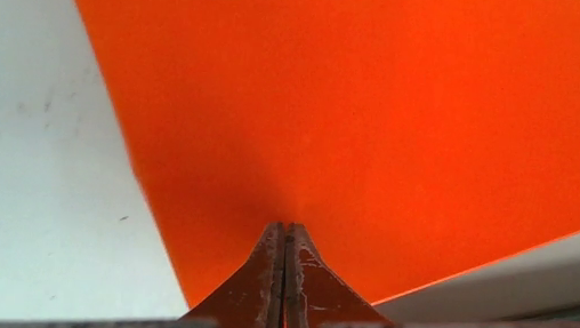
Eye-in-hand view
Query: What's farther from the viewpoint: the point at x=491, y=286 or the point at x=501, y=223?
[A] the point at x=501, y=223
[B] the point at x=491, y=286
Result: B
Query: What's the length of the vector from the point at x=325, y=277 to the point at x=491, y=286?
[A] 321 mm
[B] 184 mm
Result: B
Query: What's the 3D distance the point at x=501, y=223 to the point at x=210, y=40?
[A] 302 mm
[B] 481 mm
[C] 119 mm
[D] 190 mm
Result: C
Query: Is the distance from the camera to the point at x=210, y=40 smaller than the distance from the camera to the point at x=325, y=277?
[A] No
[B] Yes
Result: A
